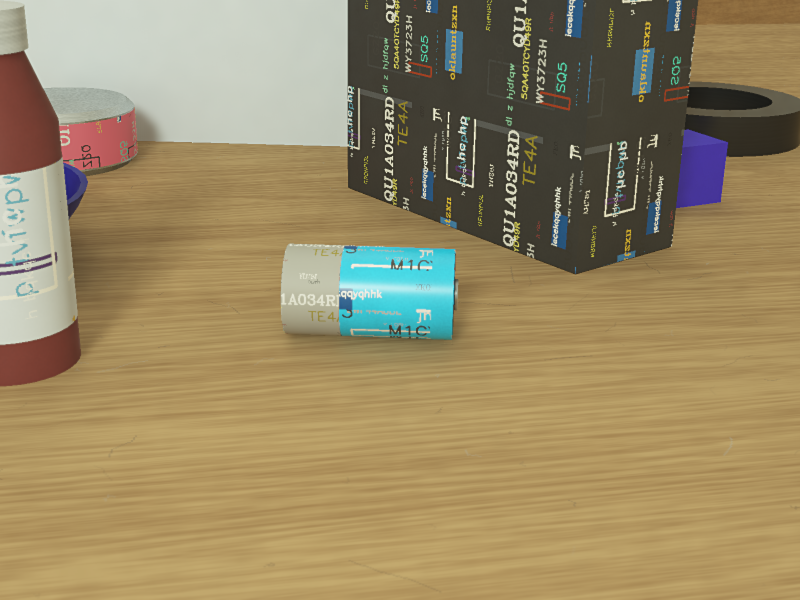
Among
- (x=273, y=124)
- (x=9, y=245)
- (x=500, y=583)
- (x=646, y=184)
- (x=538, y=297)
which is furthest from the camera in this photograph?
(x=273, y=124)

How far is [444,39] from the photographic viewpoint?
51.2 centimetres

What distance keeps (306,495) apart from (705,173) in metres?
0.342

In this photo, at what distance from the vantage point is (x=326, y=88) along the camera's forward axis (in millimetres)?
675

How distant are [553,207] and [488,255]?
0.127ft

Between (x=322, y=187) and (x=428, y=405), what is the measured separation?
26.1 cm

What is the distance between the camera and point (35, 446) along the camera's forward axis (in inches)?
13.14

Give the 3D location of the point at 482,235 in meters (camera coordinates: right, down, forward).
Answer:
(0.038, -0.030, 0.521)

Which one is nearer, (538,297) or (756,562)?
(756,562)

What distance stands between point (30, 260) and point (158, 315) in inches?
3.02

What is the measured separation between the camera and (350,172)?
0.594 m

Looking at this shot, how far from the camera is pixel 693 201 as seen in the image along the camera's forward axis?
0.578 metres

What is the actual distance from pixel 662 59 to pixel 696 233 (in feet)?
0.324

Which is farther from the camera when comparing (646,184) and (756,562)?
(646,184)

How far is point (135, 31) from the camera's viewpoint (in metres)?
0.669

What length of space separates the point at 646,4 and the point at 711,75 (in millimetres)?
511

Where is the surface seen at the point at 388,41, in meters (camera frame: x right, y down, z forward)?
(-0.006, -0.125, 0.545)

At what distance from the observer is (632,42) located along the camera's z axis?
1.501ft

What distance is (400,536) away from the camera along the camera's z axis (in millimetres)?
292

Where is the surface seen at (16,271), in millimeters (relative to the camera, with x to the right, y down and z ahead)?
(-122, -9, 359)

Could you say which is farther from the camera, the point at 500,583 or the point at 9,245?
the point at 9,245

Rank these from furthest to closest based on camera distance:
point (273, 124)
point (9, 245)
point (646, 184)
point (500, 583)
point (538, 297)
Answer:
point (273, 124) → point (646, 184) → point (538, 297) → point (9, 245) → point (500, 583)

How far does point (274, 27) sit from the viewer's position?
2.178 ft
